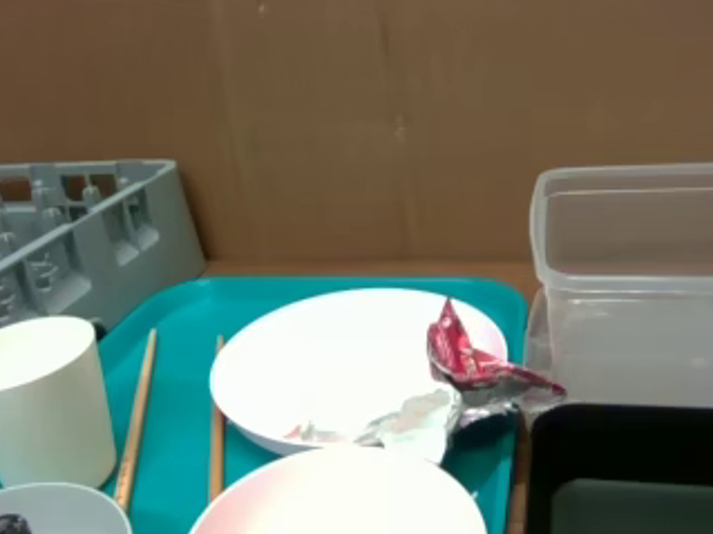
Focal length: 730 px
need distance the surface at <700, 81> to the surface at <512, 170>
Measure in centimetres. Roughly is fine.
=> around 15 cm
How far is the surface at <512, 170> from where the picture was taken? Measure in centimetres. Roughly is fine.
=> around 60 cm
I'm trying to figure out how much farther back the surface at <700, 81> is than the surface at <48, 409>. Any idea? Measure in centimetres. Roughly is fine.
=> around 17 cm
